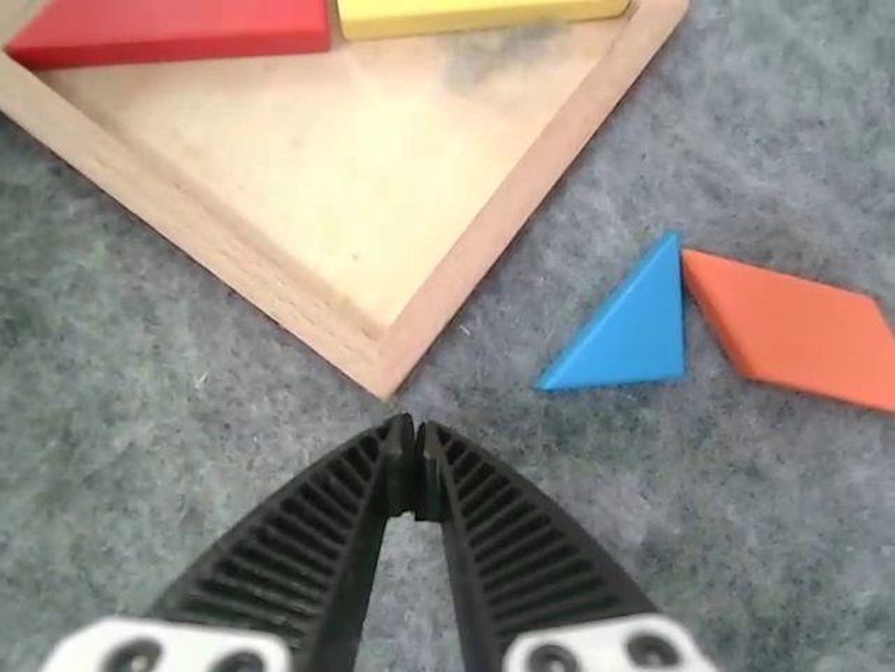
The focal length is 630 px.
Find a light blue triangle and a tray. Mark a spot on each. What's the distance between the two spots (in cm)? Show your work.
Light blue triangle: pixel (631, 338), depth ≈ 14.8 cm
Tray: pixel (477, 268), depth ≈ 14.6 cm
Gap in the image plane ≈ 3.9 cm
Depth gap = 14.8 - 14.6 = 0.2 cm
Straight-line distance = √(gap in the image plane² + depth gap²) = √(3.9² + 0.2²) = 3.9 cm
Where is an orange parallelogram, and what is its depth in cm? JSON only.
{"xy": [790, 329], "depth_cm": 15.0}
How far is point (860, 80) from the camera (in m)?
0.17
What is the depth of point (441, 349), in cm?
15.2
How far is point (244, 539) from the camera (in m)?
0.09
